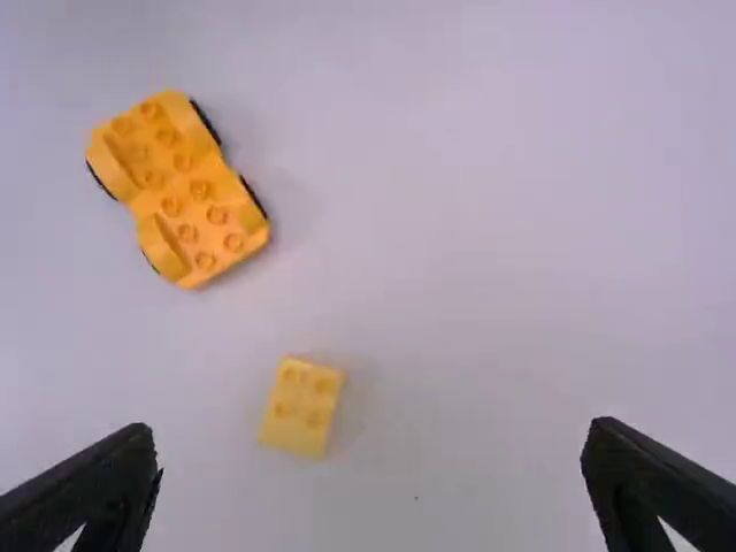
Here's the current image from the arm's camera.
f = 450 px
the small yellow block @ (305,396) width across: 3.0 cm.
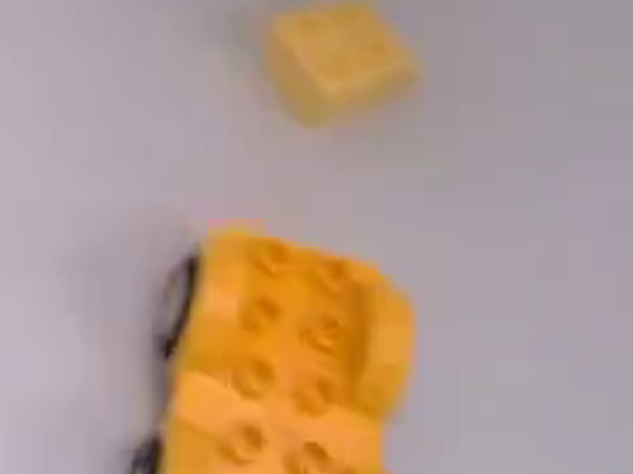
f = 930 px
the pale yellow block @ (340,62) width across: 4.2 cm.
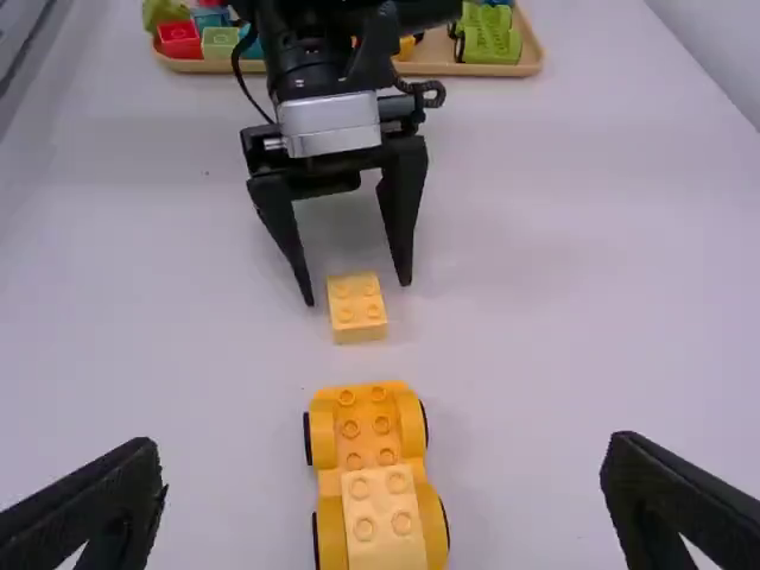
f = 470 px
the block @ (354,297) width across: 3.1 cm.
